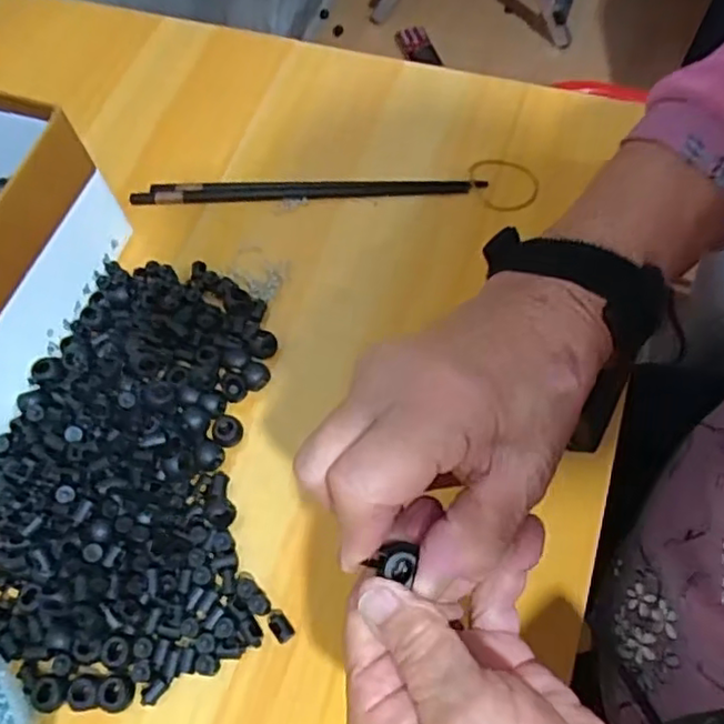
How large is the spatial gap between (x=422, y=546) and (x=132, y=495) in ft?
0.626

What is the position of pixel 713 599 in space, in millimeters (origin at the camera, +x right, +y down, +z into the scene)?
(159, 107, 307)

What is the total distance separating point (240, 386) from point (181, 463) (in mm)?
59

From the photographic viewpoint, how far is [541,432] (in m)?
0.240

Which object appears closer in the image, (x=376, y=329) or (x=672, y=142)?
(x=672, y=142)

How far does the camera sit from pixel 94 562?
0.354 m

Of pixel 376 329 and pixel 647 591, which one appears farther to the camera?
pixel 376 329

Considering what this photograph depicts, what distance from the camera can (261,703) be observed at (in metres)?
0.335

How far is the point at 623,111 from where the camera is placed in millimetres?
496

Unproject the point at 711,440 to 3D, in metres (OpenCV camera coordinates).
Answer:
(0.197, 0.044, 0.382)

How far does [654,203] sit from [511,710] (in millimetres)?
201

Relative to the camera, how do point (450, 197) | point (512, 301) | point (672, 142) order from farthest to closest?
1. point (450, 197)
2. point (672, 142)
3. point (512, 301)

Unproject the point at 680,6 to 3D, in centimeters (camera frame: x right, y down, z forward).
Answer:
(58.0, -64.9, 123.8)

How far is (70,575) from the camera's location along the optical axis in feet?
1.148

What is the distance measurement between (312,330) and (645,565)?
0.774 feet

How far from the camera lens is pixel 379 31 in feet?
4.417

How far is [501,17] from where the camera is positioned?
130.8cm

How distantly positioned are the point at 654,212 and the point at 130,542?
30.0 centimetres

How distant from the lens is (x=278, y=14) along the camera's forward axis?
3.856 ft

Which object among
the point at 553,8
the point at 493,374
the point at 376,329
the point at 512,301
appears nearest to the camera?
the point at 493,374

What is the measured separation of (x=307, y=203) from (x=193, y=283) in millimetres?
98

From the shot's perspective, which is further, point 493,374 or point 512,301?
point 512,301

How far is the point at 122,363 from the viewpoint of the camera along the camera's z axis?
1.348ft
